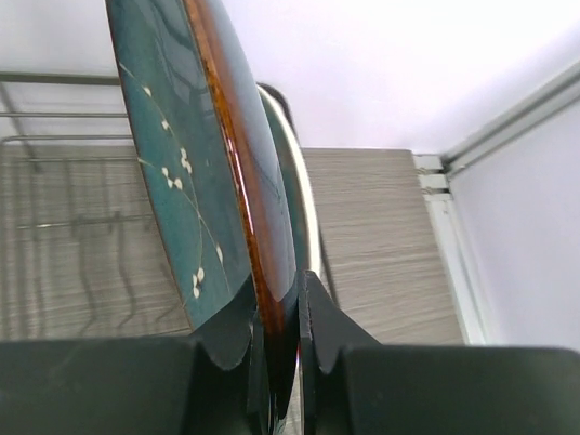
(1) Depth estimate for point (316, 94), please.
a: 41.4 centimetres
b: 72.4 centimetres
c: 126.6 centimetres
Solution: a
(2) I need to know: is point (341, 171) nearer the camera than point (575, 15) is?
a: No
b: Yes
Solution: a
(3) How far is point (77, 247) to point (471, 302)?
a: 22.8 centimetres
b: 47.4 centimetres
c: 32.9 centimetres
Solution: b
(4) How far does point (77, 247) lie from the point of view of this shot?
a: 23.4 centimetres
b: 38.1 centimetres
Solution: b
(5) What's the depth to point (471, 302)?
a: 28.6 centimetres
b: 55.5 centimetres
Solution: b
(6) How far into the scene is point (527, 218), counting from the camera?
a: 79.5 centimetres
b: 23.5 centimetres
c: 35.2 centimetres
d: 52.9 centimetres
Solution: d
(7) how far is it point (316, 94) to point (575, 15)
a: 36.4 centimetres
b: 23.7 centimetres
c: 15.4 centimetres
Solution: b
